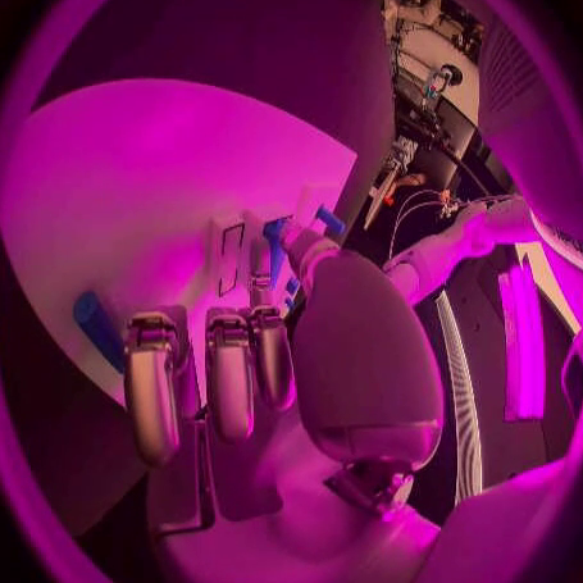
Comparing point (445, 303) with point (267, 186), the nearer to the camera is point (267, 186).
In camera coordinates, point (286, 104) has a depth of 9.6 centimeters.
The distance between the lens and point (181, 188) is 7.6 centimeters.
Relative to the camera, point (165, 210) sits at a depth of 7.4 centimeters.
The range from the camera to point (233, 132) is 8.1 centimeters.
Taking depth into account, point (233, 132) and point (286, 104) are 4.7 centimeters apart.
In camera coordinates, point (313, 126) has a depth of 13.1 centimeters.
